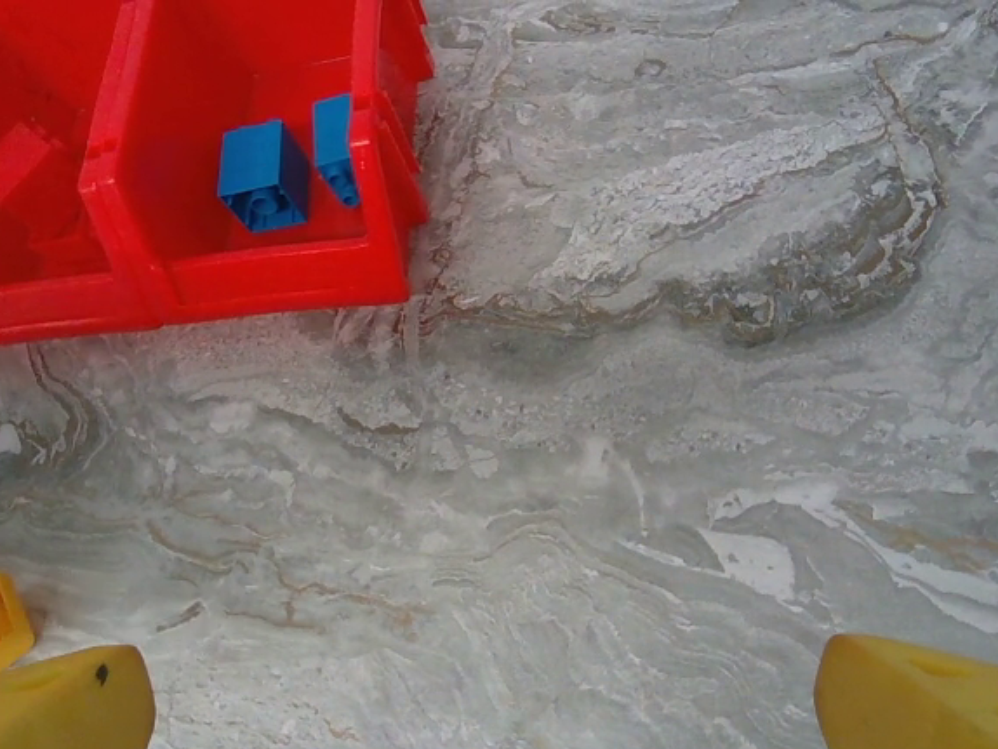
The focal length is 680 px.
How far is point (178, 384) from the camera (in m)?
0.334
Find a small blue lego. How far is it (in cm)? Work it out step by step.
Location: (263, 165)
Edge pixels: (263, 124), (263, 231)
Apparent size = 231 - 124 = 107 px
Physical size ~ 5.1 cm
Depth = focal length * physical size / apparent size = 680 * 5.1 / 107 = 32.4 cm
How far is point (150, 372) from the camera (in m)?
0.341
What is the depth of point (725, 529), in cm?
25.2
